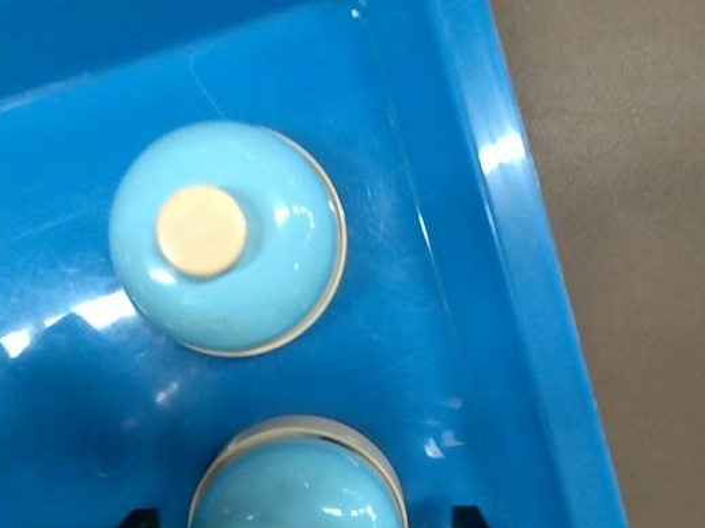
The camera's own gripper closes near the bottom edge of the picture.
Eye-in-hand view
In the camera's picture, would you move the gripper up or down to point at the light blue bell? Answer in JSON.
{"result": "up"}
